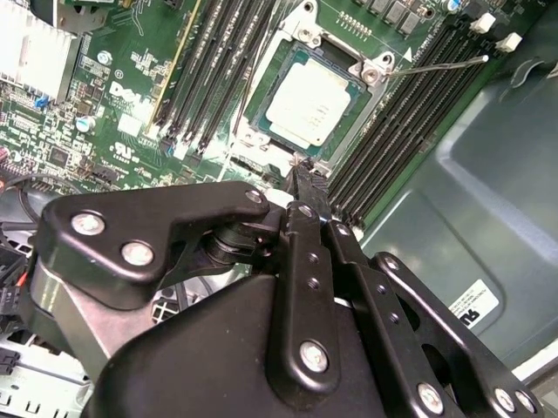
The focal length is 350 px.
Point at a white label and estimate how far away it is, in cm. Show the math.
Location: (477, 302)
Opposite edges: (464, 293), (485, 315)
Size in the image = √((485 - 464)² + (315 - 293)²) = 30 px
True size ≈ 1.4 cm
Depth = focal length × true size / size in the image = 350 × 1.4 / 30 = 16.3 cm
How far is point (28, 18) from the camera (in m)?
0.188
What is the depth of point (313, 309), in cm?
7.5
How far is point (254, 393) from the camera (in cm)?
5.9
